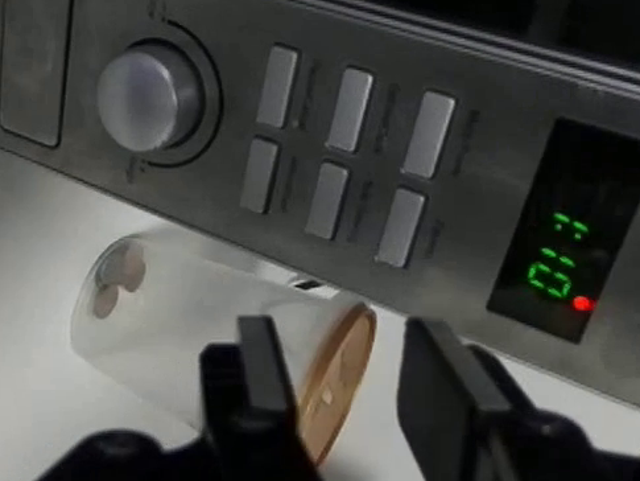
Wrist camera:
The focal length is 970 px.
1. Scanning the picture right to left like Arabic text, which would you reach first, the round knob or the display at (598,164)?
the display
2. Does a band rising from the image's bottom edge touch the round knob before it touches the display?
no
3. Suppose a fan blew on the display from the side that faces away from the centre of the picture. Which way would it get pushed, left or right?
left
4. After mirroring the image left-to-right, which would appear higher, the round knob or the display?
the round knob
